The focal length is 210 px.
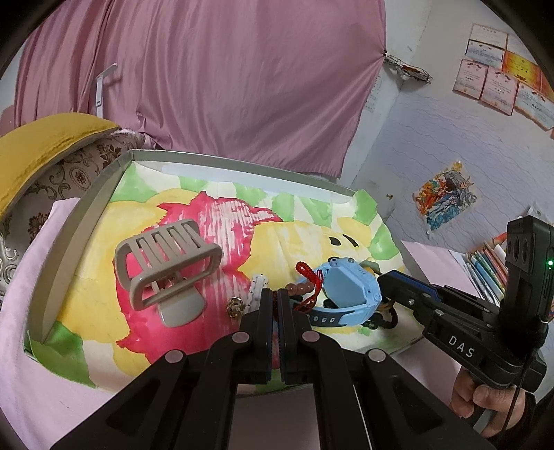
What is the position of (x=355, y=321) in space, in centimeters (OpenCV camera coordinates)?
(6.0, 5.9, 14.1)

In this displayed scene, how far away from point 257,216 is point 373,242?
0.17 metres

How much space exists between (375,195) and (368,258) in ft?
4.00

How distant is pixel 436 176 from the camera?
0.84 meters

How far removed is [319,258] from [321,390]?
0.17 meters

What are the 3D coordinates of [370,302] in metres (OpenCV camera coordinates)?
(0.069, 0.044, 0.138)

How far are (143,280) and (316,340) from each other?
80 millimetres

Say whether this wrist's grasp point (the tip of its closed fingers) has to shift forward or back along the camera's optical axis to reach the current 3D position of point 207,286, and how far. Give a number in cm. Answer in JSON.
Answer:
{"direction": "forward", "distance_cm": 2.0}

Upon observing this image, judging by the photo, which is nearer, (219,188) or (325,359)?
(325,359)

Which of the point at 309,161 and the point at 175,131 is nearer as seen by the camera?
the point at 175,131

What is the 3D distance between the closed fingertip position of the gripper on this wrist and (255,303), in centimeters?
2.4

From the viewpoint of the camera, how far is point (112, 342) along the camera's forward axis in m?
0.09

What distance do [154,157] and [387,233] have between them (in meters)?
0.33

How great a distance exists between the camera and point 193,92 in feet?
2.83

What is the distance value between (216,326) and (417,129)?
1397 mm

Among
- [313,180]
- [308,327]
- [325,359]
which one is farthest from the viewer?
[313,180]

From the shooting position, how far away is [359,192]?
319 millimetres

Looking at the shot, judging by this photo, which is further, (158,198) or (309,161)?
(309,161)

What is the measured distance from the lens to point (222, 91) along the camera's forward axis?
888 mm

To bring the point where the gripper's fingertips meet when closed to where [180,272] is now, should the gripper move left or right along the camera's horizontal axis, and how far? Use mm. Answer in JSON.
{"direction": "left", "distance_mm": 60}

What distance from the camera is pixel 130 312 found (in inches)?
4.33

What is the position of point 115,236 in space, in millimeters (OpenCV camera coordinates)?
(-137, -4, 148)

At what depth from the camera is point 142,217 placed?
0.574 ft

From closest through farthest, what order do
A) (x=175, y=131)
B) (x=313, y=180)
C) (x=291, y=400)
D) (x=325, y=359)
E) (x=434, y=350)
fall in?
(x=325, y=359), (x=291, y=400), (x=434, y=350), (x=313, y=180), (x=175, y=131)

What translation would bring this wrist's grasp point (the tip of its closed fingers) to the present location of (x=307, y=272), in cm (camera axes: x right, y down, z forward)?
(2.6, -1.1, 2.7)

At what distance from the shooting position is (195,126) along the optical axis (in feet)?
3.31

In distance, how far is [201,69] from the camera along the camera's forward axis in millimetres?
777
